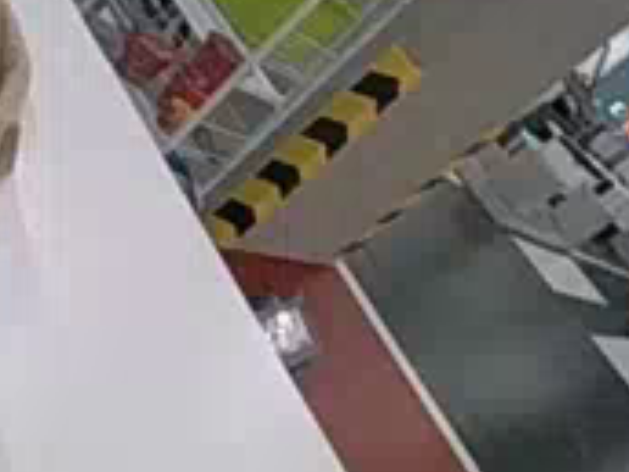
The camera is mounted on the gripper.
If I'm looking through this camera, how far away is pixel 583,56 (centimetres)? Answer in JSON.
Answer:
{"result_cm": 275}
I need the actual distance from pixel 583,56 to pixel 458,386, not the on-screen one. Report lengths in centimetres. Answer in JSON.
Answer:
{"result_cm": 141}
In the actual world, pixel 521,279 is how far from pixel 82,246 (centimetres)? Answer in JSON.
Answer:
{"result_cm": 561}
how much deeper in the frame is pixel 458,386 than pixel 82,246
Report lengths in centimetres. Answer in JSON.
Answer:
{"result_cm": 300}
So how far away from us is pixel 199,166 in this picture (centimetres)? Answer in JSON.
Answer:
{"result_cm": 185}
